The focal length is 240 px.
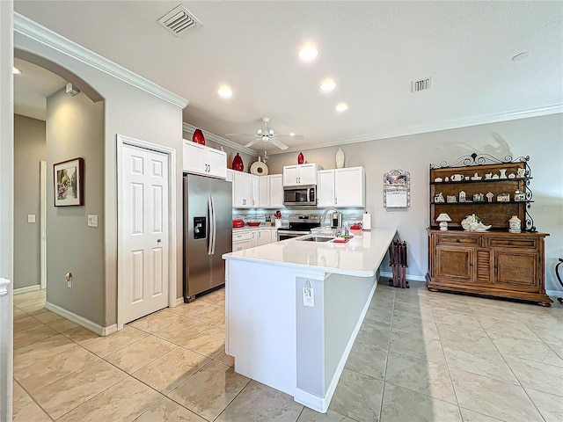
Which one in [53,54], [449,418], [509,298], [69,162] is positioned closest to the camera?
[449,418]

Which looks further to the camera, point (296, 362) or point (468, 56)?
point (468, 56)

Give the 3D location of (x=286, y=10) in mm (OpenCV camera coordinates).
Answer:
(35, -1444, 1709)

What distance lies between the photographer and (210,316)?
2818 millimetres

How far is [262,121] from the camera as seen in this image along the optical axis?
12.7 feet

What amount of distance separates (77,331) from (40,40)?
2717 mm

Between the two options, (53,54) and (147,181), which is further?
(147,181)

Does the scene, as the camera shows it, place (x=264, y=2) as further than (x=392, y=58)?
No

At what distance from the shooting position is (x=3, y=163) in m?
0.93

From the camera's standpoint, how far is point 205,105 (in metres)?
3.27

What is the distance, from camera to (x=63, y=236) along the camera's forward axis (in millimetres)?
2803

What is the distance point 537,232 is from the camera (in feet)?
10.8

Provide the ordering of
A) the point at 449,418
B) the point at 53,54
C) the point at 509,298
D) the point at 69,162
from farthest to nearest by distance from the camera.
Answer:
the point at 509,298 > the point at 69,162 > the point at 53,54 > the point at 449,418

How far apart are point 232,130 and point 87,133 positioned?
223 cm

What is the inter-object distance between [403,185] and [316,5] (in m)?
3.40

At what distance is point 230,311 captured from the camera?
187 cm

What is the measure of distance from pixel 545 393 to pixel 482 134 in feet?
11.6

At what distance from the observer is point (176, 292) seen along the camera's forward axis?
3.09 meters

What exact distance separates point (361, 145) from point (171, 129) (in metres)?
3.41

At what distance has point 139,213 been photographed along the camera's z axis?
2703 millimetres

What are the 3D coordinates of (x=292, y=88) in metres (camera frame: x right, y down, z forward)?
(0.13, -1.46, 2.81)

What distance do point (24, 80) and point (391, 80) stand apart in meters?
4.08

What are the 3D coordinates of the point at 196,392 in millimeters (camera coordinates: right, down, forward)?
(-584, 1249, 1629)
